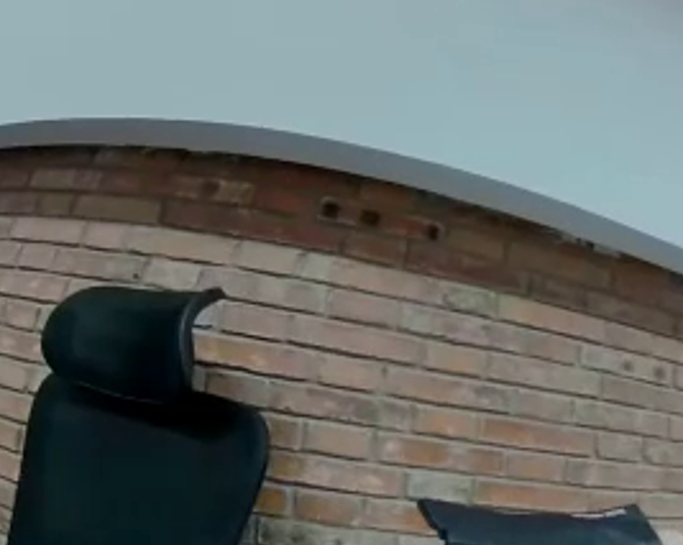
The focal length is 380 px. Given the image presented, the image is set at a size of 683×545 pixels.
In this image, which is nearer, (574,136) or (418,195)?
(574,136)

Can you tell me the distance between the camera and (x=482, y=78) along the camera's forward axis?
2.262ft

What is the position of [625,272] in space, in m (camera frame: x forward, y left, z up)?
(0.679, -0.576, 0.036)

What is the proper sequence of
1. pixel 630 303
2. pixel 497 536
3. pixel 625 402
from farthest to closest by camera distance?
1. pixel 630 303
2. pixel 625 402
3. pixel 497 536

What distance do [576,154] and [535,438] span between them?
1.749ft

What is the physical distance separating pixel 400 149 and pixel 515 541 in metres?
0.585

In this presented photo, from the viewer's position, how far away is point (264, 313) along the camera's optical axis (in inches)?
28.85

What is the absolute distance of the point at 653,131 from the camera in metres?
0.632

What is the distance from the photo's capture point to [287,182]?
2.675ft

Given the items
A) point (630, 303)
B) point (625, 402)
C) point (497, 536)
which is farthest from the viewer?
point (630, 303)

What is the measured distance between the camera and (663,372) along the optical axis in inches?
23.36

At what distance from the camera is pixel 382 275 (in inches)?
28.76

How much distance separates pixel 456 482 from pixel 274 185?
25.58 inches

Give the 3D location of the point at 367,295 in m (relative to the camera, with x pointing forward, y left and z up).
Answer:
(0.721, -0.044, -0.040)

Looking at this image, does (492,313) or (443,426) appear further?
(492,313)

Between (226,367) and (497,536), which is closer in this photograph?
(497,536)

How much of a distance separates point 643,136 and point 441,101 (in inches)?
15.78

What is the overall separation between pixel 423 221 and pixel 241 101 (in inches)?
14.94

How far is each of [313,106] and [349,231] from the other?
0.223 m

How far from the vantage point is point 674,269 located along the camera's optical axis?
61.8cm

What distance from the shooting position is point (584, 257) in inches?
27.58

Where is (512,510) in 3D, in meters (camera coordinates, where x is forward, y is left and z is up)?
(0.549, -0.278, -0.418)

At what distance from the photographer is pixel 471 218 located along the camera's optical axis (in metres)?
0.751
